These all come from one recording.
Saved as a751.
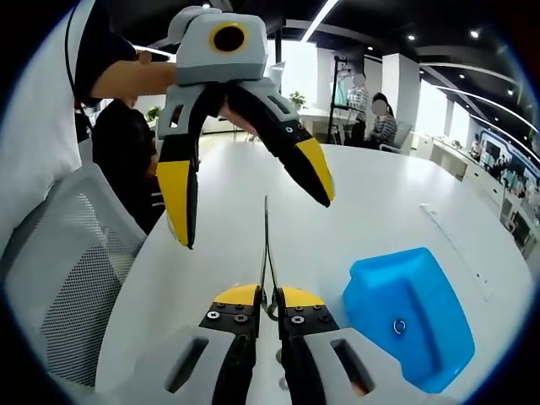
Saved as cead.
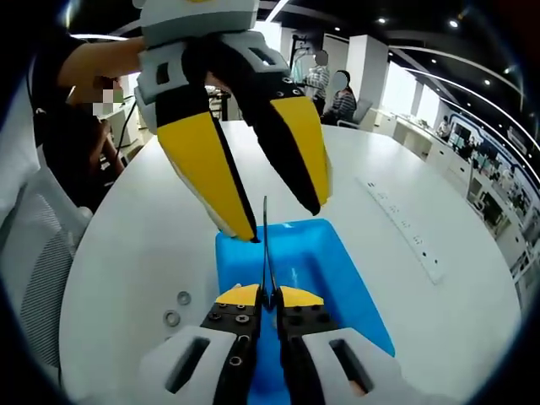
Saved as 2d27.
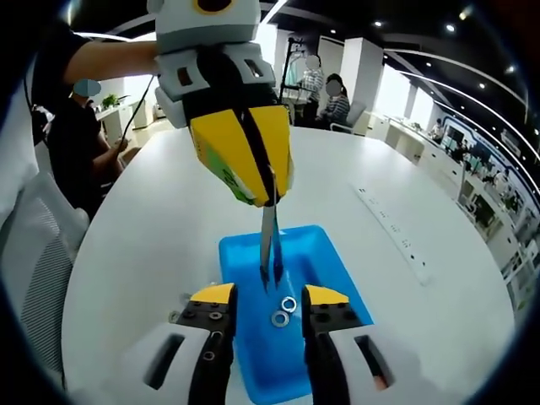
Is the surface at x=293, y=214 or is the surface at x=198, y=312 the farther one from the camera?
surface at x=293, y=214

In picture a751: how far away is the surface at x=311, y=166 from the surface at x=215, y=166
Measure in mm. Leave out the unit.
406

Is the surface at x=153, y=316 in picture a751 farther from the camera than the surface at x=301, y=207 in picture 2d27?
No

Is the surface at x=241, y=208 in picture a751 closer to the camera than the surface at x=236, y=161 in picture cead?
Yes

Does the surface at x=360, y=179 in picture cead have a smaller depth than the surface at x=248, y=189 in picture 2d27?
No

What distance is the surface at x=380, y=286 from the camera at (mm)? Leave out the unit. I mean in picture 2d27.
200

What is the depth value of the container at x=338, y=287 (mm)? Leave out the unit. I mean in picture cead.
161

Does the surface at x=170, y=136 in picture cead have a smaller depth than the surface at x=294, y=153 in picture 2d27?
Yes

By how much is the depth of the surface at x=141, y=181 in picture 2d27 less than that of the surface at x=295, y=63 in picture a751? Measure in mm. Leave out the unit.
2717

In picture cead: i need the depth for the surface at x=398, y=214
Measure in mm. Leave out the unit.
290

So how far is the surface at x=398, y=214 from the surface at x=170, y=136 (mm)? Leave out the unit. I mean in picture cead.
375

